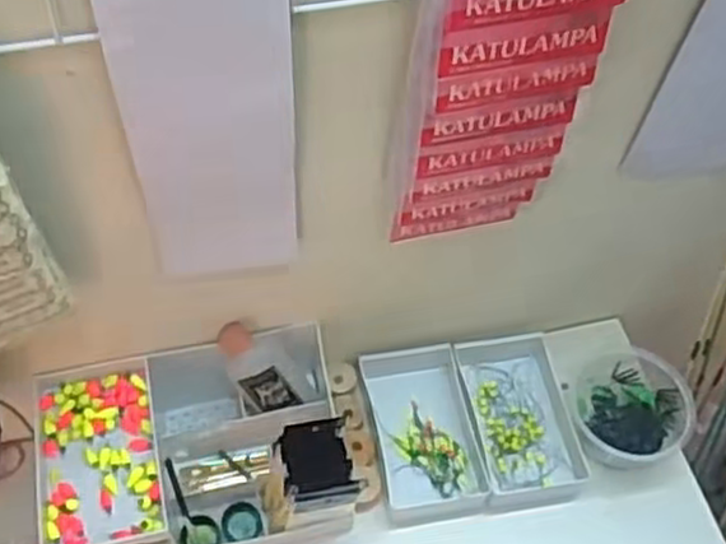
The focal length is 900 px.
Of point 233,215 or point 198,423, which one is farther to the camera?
point 198,423

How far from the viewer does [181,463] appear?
772 mm

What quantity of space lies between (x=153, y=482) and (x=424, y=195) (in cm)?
29.4

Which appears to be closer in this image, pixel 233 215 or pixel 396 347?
pixel 233 215

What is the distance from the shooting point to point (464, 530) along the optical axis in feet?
2.456

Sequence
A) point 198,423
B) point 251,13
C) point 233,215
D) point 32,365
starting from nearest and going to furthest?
point 251,13 → point 233,215 → point 32,365 → point 198,423

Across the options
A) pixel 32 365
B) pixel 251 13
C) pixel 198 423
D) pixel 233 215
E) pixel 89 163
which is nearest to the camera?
pixel 251 13

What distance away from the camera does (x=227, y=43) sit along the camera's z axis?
0.449m

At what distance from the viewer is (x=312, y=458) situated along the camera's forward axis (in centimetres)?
67.3

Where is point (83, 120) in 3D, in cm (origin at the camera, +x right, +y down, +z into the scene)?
(-15.6, -8.4, 49.3)

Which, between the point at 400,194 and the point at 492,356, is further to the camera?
the point at 492,356

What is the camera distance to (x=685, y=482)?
77.6cm

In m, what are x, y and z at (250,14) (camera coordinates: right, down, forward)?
(-0.055, -0.126, 0.432)

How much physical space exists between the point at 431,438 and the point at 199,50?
45.2cm

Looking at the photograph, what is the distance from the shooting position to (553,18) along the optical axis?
0.476 m

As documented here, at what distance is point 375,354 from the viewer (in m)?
0.830

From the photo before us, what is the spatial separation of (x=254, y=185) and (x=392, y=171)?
9.6cm

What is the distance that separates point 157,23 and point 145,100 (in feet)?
0.184

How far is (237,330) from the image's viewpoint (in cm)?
70.0

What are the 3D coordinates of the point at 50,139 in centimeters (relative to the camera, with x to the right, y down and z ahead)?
(-17.6, -7.5, 49.9)

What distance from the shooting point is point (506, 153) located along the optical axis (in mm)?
576

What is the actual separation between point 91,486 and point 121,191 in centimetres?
24.7

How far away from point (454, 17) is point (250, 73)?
0.362ft
